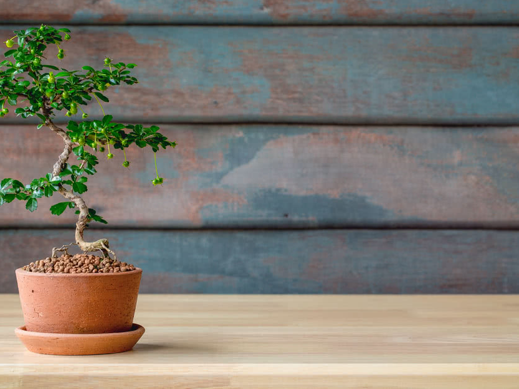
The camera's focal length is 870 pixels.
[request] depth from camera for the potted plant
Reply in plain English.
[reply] I'd say 102.4 cm.
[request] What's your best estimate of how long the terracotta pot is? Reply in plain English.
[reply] Roughly 13.6 cm at its longest.
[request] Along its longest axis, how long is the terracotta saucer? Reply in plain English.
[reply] Approximately 14.0 cm.
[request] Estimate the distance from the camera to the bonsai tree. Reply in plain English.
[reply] Roughly 103.1 cm.
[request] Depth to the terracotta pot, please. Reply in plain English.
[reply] The camera is 102.5 cm from the terracotta pot.
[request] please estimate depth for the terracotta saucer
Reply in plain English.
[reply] About 102.2 cm from the camera.
